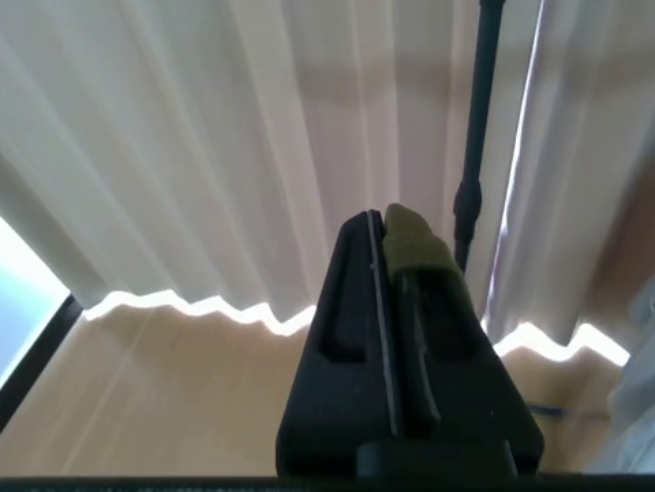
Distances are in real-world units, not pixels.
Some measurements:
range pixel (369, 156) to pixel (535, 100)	32.1 cm.
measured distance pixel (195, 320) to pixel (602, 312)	123.2 cm.
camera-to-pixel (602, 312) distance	110.2 cm.
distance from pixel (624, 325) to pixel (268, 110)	103.8 cm.
